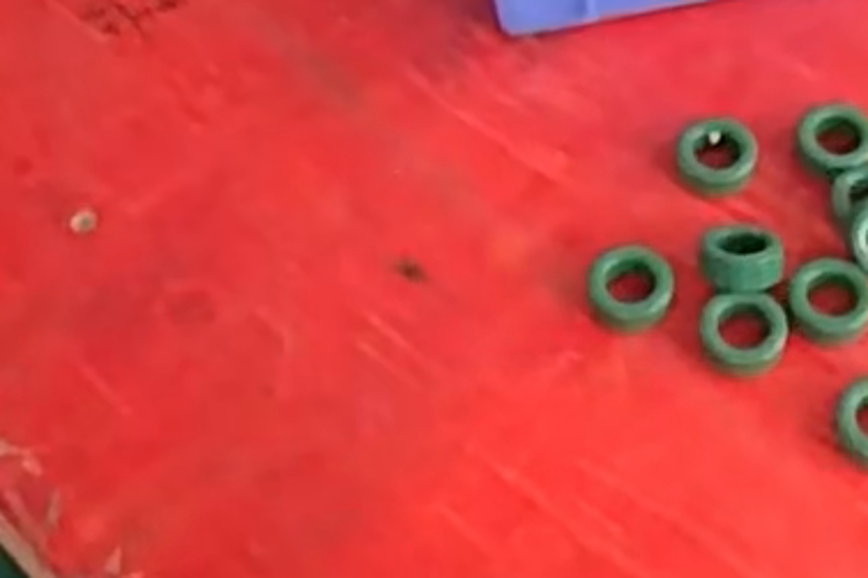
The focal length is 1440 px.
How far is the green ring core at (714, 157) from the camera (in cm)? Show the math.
Edge pixels: (672, 157), (757, 157)
Real size ≈ 3.3 cm
Size in pixels = 757 - 672 = 85 px
Depth = focal length · real size / size in pixels = 1440 · 3.3 / 85 = 55.9 cm
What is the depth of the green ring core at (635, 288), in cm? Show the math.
Edge pixels: (584, 288), (674, 288)
Real size ≈ 3.3 cm
Size in pixels = 674 - 584 = 90 px
Depth = focal length · real size / size in pixels = 1440 · 3.3 / 90 = 52.8 cm
